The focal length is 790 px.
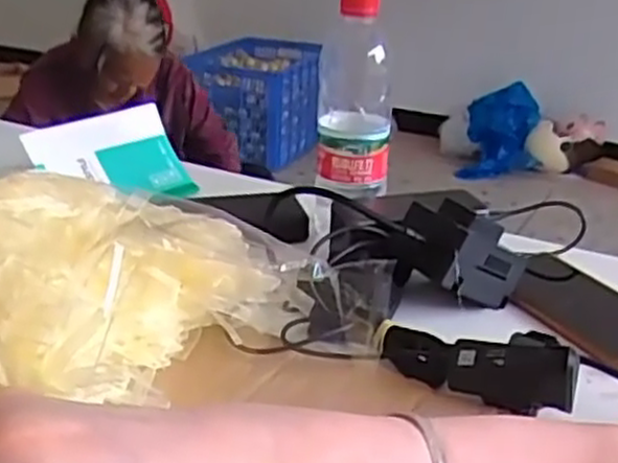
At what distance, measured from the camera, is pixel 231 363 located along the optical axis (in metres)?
0.510

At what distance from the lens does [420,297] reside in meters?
0.626

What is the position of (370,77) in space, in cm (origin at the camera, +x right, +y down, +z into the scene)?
(5.2, -13.0, 66.1)

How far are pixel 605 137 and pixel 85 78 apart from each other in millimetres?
1908

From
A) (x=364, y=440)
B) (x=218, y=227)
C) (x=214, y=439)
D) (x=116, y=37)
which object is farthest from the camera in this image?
(x=116, y=37)

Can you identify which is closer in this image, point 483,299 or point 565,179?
point 483,299

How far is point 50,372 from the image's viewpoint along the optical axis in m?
0.417

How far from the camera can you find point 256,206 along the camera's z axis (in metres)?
0.731

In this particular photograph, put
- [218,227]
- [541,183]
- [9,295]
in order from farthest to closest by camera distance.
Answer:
[541,183]
[218,227]
[9,295]

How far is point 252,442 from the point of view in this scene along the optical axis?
236 mm

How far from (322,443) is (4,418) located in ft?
0.316

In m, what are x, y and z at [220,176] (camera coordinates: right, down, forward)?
(-0.097, -0.061, 0.864)

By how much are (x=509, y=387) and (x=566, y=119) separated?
251.6cm

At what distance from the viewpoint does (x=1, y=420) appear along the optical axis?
199 mm

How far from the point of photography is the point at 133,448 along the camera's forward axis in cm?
21.2

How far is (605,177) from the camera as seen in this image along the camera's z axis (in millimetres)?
2791

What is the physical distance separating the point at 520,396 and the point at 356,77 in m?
0.314

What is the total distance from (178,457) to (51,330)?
0.231 meters

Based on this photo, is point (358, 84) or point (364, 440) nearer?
point (364, 440)

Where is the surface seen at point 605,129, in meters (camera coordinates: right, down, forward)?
(1.058, -0.365, 2.766)

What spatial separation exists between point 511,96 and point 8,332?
2.629 meters

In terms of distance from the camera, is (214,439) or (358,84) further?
(358,84)

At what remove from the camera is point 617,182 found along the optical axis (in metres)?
2.737
